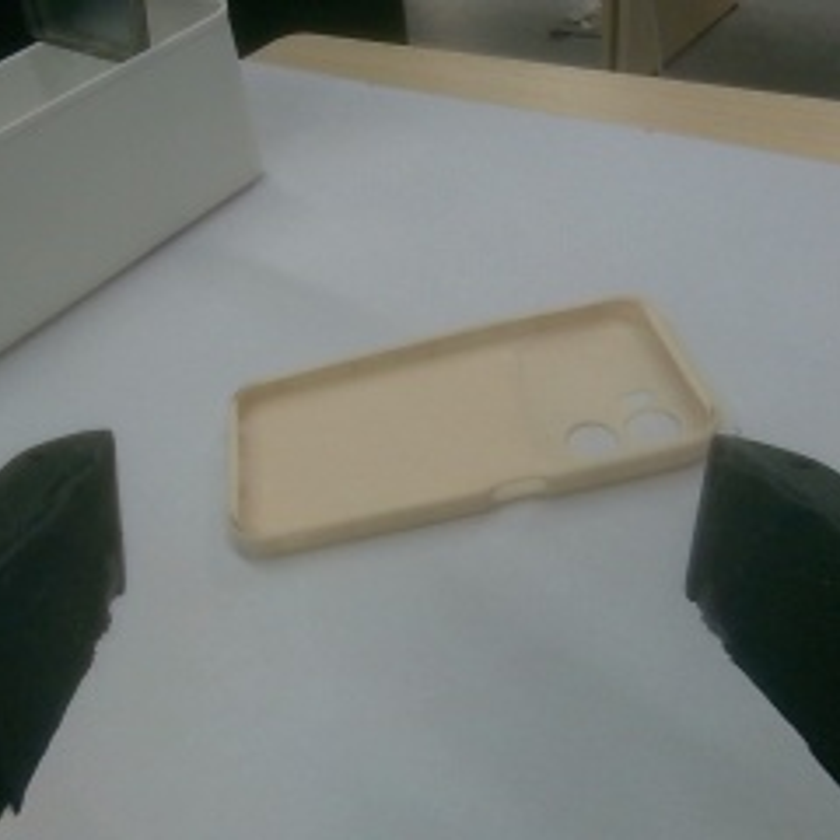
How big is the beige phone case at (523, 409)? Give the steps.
Real size ~ 17.0 cm
Edges: (231, 475), (692, 371)
Size in pixels = sqrt((692 - 231)**2 + (475 - 371)**2) = 473 px
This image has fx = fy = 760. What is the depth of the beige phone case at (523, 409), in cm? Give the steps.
Depth = focal length * real size / size in pixels = 760 * 17.0 / 473 = 27.3 cm
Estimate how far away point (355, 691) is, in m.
0.222
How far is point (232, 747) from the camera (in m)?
0.218
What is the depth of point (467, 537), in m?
0.249
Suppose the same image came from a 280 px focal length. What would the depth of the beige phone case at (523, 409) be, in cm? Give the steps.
Depth = focal length * real size / size in pixels = 280 * 17.0 / 473 = 10.1 cm
